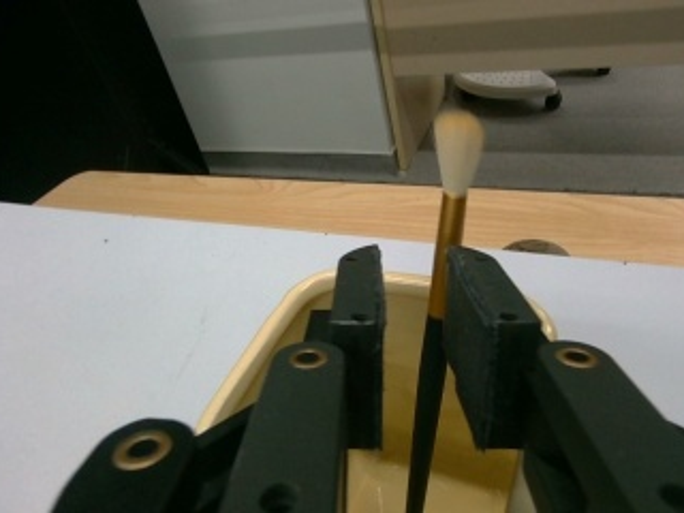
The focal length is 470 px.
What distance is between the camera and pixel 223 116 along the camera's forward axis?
63.73 inches

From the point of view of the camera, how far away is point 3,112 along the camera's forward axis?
1.26 m

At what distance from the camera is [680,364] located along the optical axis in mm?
210

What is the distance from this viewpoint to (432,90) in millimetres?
1673

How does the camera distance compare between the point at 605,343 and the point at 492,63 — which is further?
the point at 492,63

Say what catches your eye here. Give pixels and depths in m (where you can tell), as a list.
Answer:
- cup (274,321): 0.140 m
- brush (445,246)

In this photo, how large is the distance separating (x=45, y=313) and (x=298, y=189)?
225 mm

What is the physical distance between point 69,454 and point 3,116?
1.34m

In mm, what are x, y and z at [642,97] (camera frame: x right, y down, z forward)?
(1064, -565, 1565)

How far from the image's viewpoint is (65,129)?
139.7 cm

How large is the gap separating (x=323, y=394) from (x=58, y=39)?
5.198 ft

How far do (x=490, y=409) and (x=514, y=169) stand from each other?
1461 mm

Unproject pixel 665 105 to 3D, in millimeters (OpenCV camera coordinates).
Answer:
(1100, -512, 1494)

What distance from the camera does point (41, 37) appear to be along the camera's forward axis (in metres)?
1.30

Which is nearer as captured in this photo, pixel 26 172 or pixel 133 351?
pixel 133 351

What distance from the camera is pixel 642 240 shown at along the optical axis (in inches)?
11.79

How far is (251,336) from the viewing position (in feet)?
0.95

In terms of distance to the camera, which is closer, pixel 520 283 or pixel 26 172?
pixel 520 283
